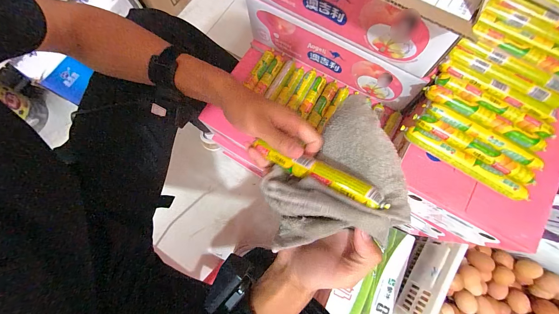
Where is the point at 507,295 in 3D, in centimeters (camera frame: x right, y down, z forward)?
(57.0, 34.6, 62.5)

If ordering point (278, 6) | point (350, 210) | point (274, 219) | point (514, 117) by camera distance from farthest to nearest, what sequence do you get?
point (274, 219) > point (278, 6) > point (514, 117) > point (350, 210)

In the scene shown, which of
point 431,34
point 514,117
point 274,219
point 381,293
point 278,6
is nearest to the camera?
point 431,34

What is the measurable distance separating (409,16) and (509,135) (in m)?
0.214

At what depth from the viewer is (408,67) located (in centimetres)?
38.1

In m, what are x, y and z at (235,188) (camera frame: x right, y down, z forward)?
(-0.150, 0.107, 0.843)

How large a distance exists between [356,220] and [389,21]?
0.270 metres

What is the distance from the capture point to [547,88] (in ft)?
1.168

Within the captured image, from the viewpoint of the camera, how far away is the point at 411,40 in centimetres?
33.6

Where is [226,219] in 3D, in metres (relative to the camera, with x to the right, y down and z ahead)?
(-0.174, 0.205, 0.822)

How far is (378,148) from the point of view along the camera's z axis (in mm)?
245

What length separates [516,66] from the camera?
1.200ft

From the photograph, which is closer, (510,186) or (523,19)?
(510,186)

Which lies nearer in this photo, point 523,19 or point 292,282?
point 292,282

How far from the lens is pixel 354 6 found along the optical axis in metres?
0.344

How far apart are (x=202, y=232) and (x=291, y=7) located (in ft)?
2.260

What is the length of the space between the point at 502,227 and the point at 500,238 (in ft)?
0.061

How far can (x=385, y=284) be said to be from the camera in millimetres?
637

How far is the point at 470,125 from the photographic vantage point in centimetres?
34.6

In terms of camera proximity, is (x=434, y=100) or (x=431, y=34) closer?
(x=431, y=34)

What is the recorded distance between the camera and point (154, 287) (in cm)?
44.3

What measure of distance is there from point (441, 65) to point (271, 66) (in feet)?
0.980

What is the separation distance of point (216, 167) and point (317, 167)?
0.659m
